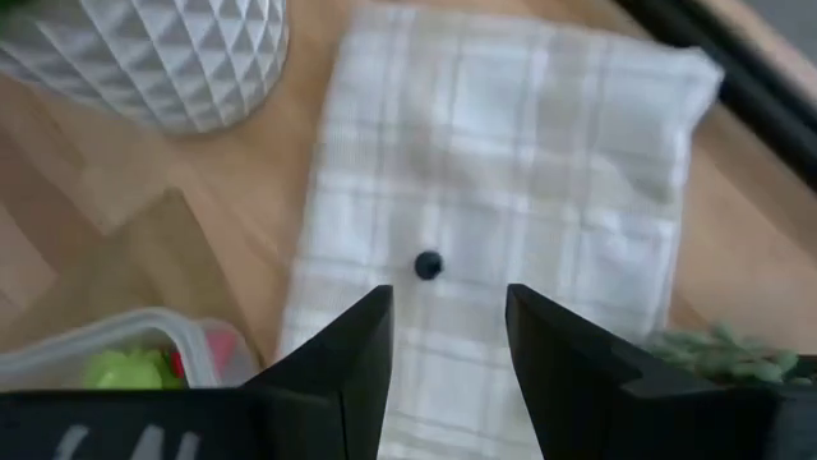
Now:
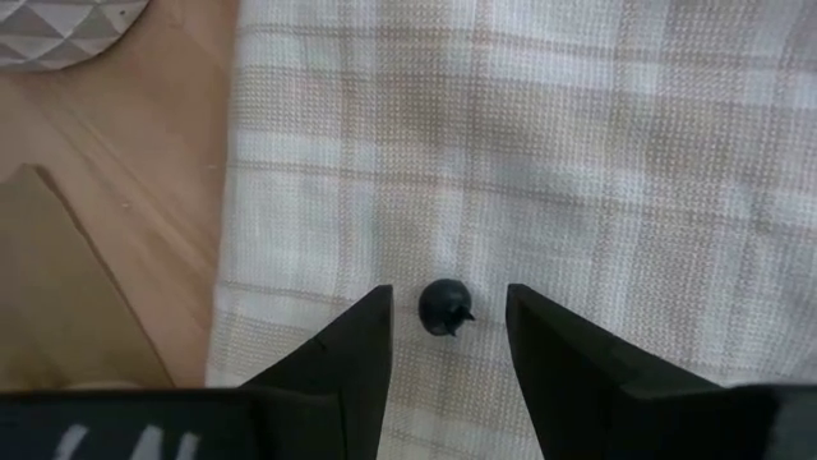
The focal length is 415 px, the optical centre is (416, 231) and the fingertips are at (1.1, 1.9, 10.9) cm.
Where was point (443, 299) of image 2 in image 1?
[428, 261]
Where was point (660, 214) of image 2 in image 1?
[536, 218]
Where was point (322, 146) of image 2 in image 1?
[366, 181]
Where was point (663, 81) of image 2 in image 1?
[536, 154]
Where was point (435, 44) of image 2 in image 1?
[426, 131]
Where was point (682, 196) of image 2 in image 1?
[546, 210]
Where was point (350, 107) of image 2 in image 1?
[381, 162]
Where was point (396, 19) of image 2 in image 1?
[407, 119]
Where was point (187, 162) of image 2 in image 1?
[275, 191]
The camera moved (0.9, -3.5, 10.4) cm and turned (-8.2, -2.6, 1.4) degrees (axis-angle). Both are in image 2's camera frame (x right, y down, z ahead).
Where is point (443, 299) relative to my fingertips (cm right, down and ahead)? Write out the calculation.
In image 1: (428, 261)
Lens distortion: small
Without the rotation = (428, 261) rotated by (8.2, 2.6, -1.4) degrees = (447, 201)
Shift in y = 201 - 299 = -98 px
Pixels from centre = 201 - 231 = -30 px
Depth = (focal length × move down - pixels from centre × move ahead) / shift = (415 × (-3.5) - (-30) × 10.4) / (-98) = (-1452.5 - (-312)) / (-98) = -1140.5 / (-98) = 11.6 cm
Right of the camera = (x - centre x) × depth / focal length = (443 - 416) × 11.6 / 415 = 0.8 cm
Down from the camera = (y - centre y) × depth / focal length = (299 - 231) × 11.6 / 415 = 1.9 cm
From the fingertips = (right, down, depth) - fingertips = (0.8, 1.9, 11.6) - (1.1, 1.9, 10.9) = (-0.3, 0.0, 0.7) cm
Would the fingertips close on that exact spot? maybe
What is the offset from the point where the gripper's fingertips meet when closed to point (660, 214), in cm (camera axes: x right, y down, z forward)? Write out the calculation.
In image 1: (536, 218)
Lens distortion: small
Without the rotation = (536, 218) rotated by (8.2, 2.6, -1.4) degrees = (558, 154)
Shift in x = 558 - 660 = -102 px
Pixels from centre = 558 - 416 = 142 px
Depth = (focal length × move right - pixels from centre × move ahead) / shift = (415 × 0.9 - 142 × 10.4) / (-102) = (373.5 - 1476.8) / (-102) = -1103.3 / (-102) = 10.8 cm
Right of the camera = (x - centre x) × depth / focal length = (660 - 416) × 10.8 / 415 = 6.3 cm
Down from the camera = (y - centre y) × depth / focal length = (214 - 231) × 10.8 / 415 = -0.4 cm
From the fingertips = (right, down, depth) - fingertips = (6.3, -0.4, 10.8) - (1.1, 1.9, 10.9) = (5.2, -2.3, -0.1) cm
Would the fingertips close on that exact spot? no
